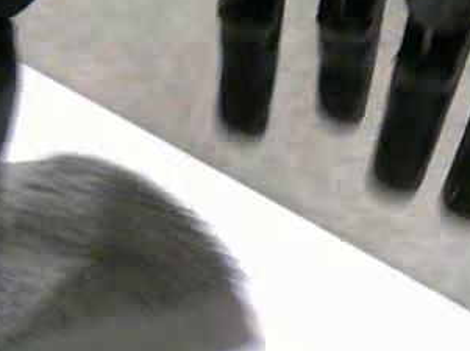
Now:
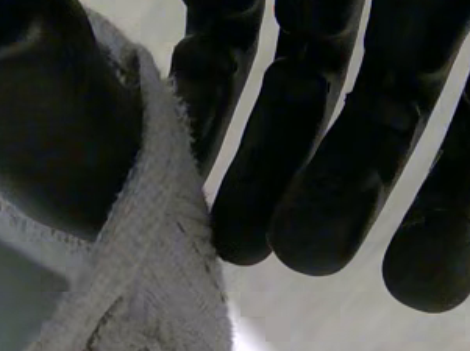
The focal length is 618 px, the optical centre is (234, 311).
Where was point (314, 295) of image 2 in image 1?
[311, 135]
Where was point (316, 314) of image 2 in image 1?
[319, 154]
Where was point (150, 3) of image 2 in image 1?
out of view
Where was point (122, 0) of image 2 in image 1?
out of view
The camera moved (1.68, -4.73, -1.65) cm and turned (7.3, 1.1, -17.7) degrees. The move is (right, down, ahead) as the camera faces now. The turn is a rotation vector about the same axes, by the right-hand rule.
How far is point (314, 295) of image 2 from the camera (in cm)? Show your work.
Same point in image 1: (311, 135)
Lens distortion: small
Without the rotation = (311, 135) rotated by (-7.3, -1.1, 17.7) degrees = (334, 245)
Shift in y = 245 - 295 = -50 px
Pixels from centre = 245 - 311 = -66 px
Depth = (focal length × move down - pixels from centre × move ahead) / shift = (618 × (-4.73) - (-66) × (-1.65)) / (-50) = (-2923.14 - 108.9) / (-50) = -3032.04 / (-50) = 60.6 cm
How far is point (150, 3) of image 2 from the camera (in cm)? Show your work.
Same point in image 1: out of view, so can't triangulate
Depth ≈ 65.7 cm
